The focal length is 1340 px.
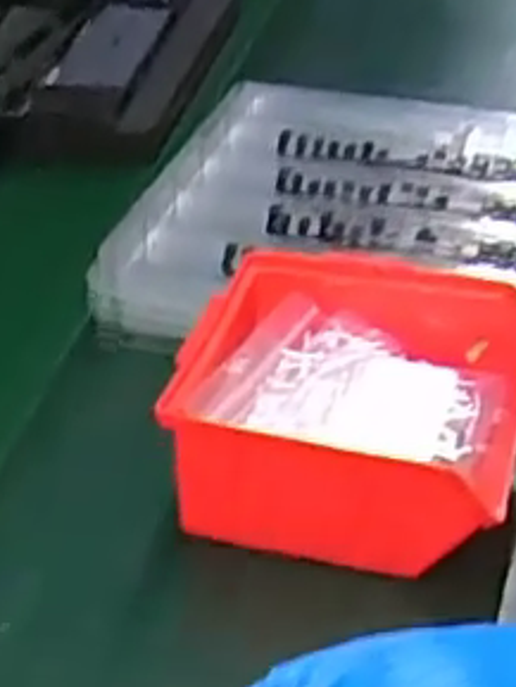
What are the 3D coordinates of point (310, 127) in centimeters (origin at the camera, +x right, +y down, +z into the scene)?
(2.8, -11.9, 77.9)

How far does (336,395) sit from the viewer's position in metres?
0.550

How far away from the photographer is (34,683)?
50.3 centimetres

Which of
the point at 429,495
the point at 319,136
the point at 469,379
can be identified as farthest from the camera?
the point at 319,136

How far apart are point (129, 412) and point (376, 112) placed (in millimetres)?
261

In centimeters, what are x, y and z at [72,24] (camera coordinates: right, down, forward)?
(-12.8, -21.5, 94.6)

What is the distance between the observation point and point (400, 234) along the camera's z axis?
2.245 ft

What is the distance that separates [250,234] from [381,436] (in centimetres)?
17.6

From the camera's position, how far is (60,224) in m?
0.780

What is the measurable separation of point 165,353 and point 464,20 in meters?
0.688

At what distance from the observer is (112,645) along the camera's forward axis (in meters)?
0.518

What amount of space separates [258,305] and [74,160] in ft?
0.858

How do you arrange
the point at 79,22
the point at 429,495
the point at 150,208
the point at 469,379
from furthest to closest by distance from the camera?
the point at 79,22 → the point at 150,208 → the point at 469,379 → the point at 429,495

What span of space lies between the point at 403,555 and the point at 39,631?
0.146 m

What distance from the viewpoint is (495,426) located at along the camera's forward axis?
0.559m

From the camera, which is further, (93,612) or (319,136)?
(319,136)

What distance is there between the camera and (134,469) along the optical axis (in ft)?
1.935

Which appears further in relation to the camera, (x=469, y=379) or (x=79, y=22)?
(x=79, y=22)

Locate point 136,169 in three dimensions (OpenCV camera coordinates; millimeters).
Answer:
(-73, -102, 817)

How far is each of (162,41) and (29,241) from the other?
0.797 feet

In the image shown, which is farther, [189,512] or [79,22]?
[79,22]

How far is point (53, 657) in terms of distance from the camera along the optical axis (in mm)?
510

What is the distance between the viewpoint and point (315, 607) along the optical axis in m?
0.529
